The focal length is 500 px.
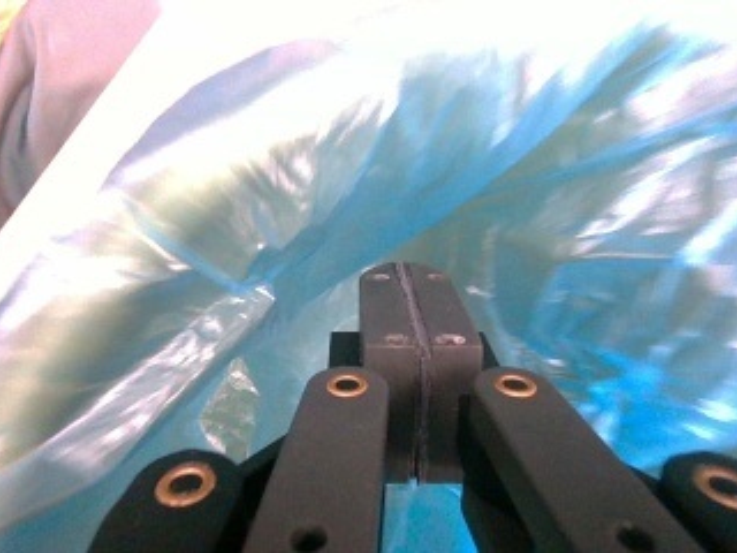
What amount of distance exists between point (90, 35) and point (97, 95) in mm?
37

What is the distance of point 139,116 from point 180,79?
0.029 m

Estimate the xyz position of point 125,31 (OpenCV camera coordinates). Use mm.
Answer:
(-156, -158, 317)

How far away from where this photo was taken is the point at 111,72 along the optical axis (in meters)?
0.311

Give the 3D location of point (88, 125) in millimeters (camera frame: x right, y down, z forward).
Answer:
(-136, -73, 239)

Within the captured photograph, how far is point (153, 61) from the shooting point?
252 millimetres

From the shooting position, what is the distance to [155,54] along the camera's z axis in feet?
0.828

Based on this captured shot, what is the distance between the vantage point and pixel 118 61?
0.313 m

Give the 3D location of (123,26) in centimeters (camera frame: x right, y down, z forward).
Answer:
(-15.7, -16.0, 31.6)

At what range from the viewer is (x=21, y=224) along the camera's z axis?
0.737 feet

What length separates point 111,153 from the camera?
0.239 metres

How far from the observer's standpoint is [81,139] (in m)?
0.237

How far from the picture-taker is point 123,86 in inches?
9.67

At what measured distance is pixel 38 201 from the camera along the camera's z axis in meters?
0.228
